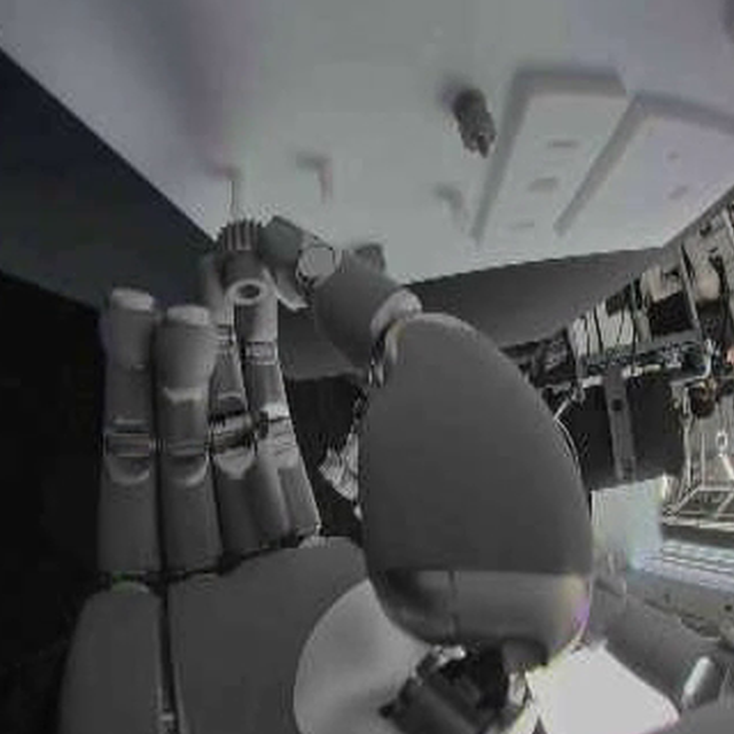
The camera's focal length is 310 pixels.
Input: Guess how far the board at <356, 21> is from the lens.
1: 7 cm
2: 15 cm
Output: 1: 7 cm
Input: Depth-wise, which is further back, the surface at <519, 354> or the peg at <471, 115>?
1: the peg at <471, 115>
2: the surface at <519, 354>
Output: 2: the surface at <519, 354>
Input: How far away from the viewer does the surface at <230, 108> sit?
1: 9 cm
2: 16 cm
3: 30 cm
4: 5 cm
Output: 1: 9 cm
